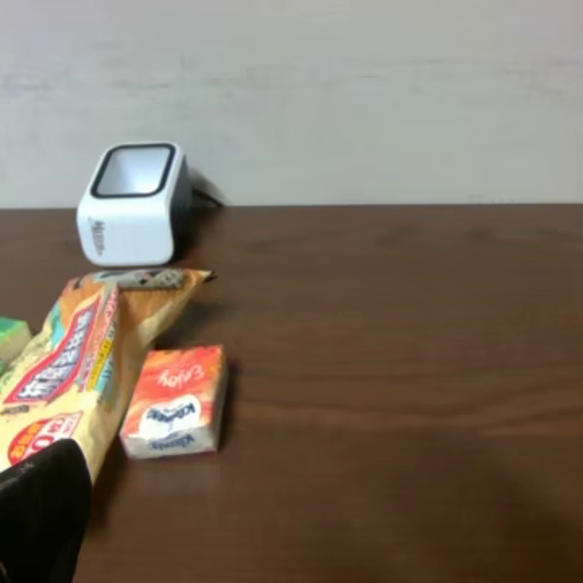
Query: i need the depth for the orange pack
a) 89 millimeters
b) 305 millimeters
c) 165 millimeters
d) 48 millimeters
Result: b)
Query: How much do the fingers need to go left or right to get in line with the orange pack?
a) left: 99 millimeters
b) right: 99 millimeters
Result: a)
